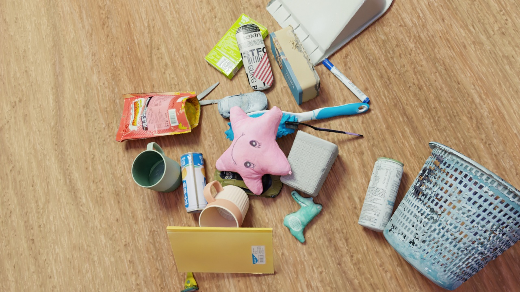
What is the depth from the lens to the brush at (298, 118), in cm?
83.3
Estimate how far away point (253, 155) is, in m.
0.73
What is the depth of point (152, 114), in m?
0.87
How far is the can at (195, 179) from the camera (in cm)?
85.8
